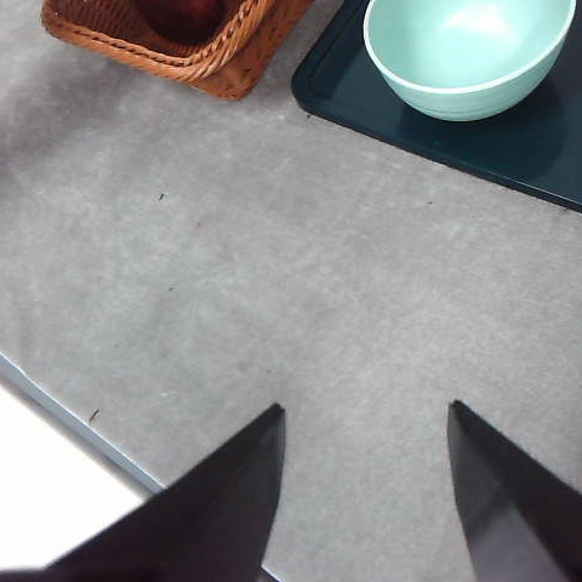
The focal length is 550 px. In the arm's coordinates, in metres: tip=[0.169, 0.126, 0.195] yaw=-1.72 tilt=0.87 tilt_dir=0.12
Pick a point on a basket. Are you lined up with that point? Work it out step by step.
Basket: pixel (226, 66)
Where the gripper would land if lowered vertically: (467, 497)
Error right in the image ≈ -0.131 m
Error up in the image ≈ 0.267 m
Image right, in the arm's axes = (cos(yaw), sin(yaw)) = (cos(-1.72), sin(-1.72)) = (-0.149, -0.989)
Image up, in the arm's axes = (-sin(yaw), cos(yaw)) = (0.989, -0.149)
Move = error right · image right + error up · image up = -0.131 · (-0.149, -0.989) + 0.267 · (0.989, -0.149) = (0.284, 0.090) m
Goal = tip + move = (0.169, 0.126) + (0.284, 0.090) = (0.453, 0.216) m
Distance to move = √(0.284² + 0.090²) = 0.298 m
Lined up (within 0.02 m)? 0.298 ≥ 0.02, so no
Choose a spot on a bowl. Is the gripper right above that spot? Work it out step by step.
Bowl: pixel (460, 60)
Where the gripper would land if lowered vertically: (467, 497)
Error right in the image ≈ 0.018 m
Error up in the image ≈ 0.277 m
Image right, in the arm's axes = (cos(yaw), sin(yaw)) = (cos(-1.72), sin(-1.72)) = (-0.149, -0.989)
Image up, in the arm's axes = (-sin(yaw), cos(yaw)) = (0.989, -0.149)
Move = error right · image right + error up · image up = 0.018 · (-0.149, -0.989) + 0.277 · (0.989, -0.149) = (0.271, -0.059) m
Goal = tip + move = (0.169, 0.126) + (0.271, -0.059) = (0.440, 0.067) m
Distance to move = √(0.271² + (-0.059)²) = 0.277 m
Lined up (within 0.02 m)? 0.277 ≥ 0.02, so no
